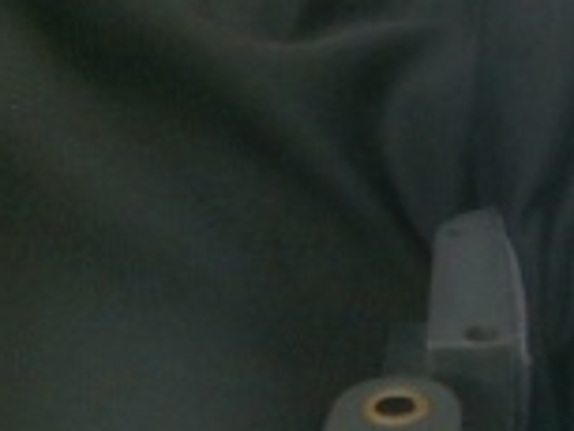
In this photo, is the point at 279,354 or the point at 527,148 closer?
the point at 527,148

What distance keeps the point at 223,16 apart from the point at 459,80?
0.187 ft

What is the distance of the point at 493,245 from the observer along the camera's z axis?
93 millimetres

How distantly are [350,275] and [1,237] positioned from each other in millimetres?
70

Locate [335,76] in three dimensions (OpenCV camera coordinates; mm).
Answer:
(10, -26, 157)

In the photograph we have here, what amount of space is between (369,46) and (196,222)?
47 millimetres

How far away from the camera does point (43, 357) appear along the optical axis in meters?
0.146

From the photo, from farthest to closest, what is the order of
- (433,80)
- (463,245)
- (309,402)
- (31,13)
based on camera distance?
(31,13)
(433,80)
(309,402)
(463,245)

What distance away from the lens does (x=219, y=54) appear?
17.0 cm

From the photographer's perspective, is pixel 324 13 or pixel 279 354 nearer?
pixel 279 354

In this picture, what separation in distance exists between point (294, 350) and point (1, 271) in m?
0.061

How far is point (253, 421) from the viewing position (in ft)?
0.414

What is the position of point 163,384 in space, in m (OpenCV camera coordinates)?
(-0.018, 0.027, 0.135)

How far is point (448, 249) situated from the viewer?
9.4cm

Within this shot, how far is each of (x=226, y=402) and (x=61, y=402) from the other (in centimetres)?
2.8

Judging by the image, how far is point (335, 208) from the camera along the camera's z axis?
142mm

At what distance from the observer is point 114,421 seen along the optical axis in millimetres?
133

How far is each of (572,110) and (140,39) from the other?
0.337 feet

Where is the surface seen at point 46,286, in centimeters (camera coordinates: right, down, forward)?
(-4.0, 1.3, 15.5)

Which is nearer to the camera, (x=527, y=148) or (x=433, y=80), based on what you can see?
(x=527, y=148)

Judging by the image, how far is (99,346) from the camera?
143 millimetres

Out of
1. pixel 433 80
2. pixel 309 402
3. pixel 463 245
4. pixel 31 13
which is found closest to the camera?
pixel 463 245

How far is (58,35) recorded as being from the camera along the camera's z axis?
0.638 feet
